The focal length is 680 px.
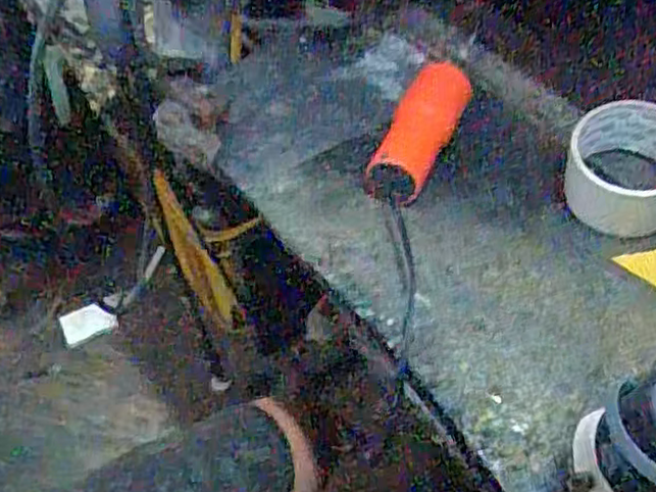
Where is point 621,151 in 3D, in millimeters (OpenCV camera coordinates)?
(221, -71, 502)

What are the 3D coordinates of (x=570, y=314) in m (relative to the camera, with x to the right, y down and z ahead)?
(0.153, 0.044, 0.425)

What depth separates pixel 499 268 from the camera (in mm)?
449

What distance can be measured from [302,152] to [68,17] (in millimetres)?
313

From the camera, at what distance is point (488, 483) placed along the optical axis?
0.366 meters

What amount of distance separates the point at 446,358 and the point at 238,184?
8.22 inches

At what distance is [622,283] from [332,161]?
0.729ft

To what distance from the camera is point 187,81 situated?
0.594m

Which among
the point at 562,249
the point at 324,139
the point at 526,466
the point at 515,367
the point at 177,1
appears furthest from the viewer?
the point at 177,1

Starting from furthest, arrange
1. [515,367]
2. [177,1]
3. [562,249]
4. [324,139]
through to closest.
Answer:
[177,1] → [324,139] → [562,249] → [515,367]

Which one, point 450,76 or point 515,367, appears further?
point 450,76

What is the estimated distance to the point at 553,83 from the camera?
534mm

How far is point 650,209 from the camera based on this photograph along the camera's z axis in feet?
1.526

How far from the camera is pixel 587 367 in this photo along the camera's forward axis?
39.8 centimetres

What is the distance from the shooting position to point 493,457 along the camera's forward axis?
1.210 feet

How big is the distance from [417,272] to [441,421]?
10.2 centimetres

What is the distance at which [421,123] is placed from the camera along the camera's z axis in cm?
52.3

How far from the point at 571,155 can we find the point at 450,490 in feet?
0.813

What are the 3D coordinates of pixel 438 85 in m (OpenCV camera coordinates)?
(0.086, -0.126, 0.533)

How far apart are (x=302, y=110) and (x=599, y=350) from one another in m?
0.298

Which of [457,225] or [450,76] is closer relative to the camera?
[457,225]

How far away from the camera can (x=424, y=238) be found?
462 millimetres

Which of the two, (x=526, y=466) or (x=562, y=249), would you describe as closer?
(x=526, y=466)
